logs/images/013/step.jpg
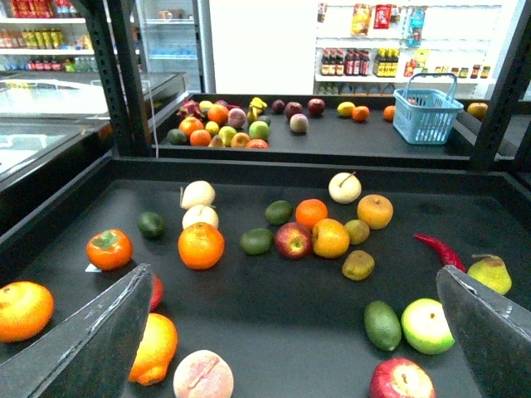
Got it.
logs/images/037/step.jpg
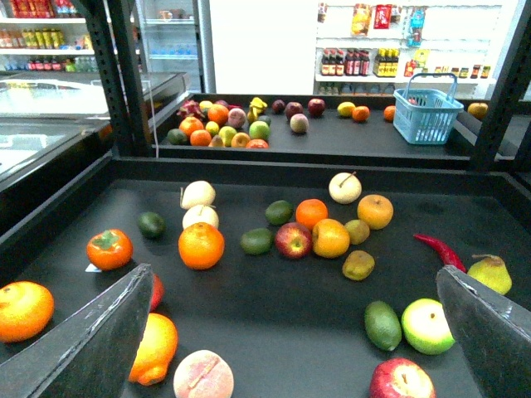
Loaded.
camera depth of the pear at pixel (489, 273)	61.5cm.
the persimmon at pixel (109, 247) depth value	67.2cm.
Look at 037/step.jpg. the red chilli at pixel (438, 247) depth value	74.0cm.
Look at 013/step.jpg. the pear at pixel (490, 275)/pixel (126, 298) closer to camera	Pixel (126, 298).
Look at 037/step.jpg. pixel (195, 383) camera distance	43.6cm.
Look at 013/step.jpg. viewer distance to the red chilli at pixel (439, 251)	73.4cm.
